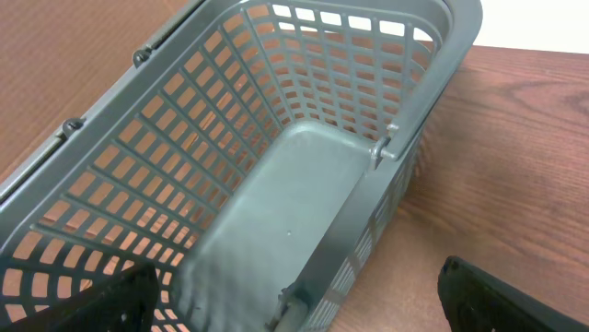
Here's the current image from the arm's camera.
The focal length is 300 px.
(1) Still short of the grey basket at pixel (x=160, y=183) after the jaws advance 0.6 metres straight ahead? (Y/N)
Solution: N.
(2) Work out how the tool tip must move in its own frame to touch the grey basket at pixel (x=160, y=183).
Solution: Move the gripper 6.8 inches to the left, 4.5 inches down and 10.2 inches forward.
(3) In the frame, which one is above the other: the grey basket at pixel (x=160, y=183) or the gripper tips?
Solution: The grey basket at pixel (x=160, y=183) appears above the gripper tips in the frame.
